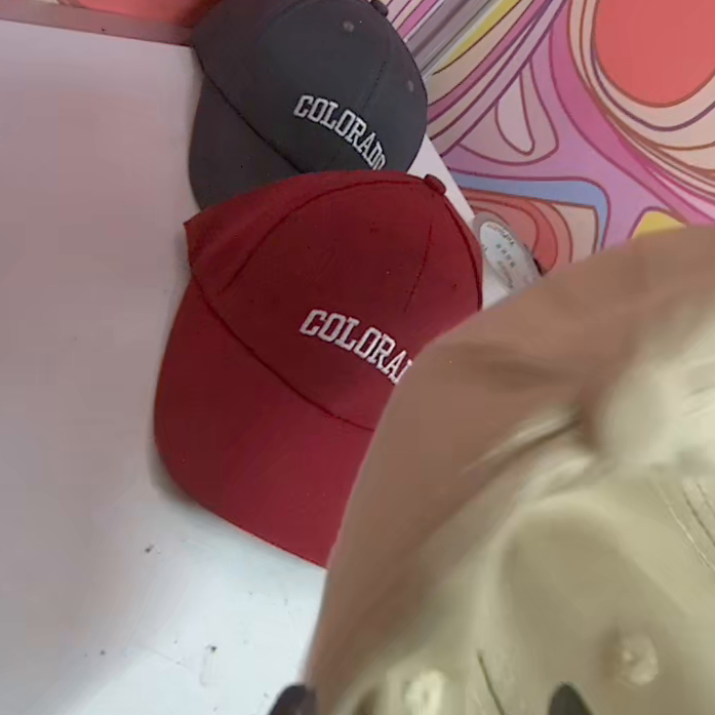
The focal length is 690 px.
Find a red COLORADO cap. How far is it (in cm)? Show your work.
Location: (333, 265)
Endpoints: (192, 498), (388, 173)
Span in the image = √((388 − 192)² + (498 − 173)²) = 380 px
Actual span ≈ 20.4 cm
Distance = focal length × actual span / span in the image = 690 × 20.4 / 380 = 37.0 cm
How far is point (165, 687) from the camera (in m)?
0.293
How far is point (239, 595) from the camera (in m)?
0.338
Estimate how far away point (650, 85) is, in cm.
70.6
